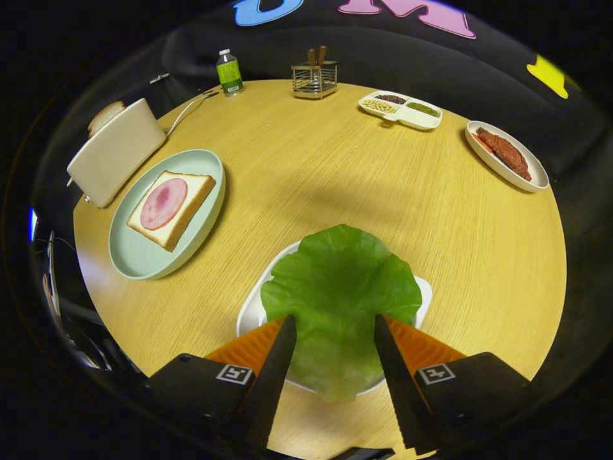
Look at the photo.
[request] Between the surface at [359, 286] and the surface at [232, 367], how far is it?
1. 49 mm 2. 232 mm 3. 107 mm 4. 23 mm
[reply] 3
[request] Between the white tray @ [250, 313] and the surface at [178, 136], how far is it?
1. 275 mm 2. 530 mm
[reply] 2
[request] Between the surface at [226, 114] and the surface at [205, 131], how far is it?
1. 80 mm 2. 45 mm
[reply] 1
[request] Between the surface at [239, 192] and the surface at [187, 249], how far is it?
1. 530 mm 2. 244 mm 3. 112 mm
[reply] 3
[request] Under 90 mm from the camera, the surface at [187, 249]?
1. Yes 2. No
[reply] 2
